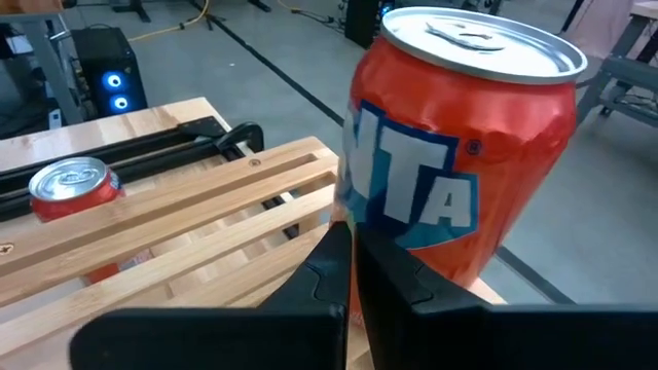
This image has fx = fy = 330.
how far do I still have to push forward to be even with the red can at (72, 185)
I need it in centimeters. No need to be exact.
16 centimeters
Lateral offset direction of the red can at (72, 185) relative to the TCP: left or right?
left
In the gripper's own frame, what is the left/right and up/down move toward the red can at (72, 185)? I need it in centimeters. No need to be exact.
left 22 centimeters and down 4 centimeters
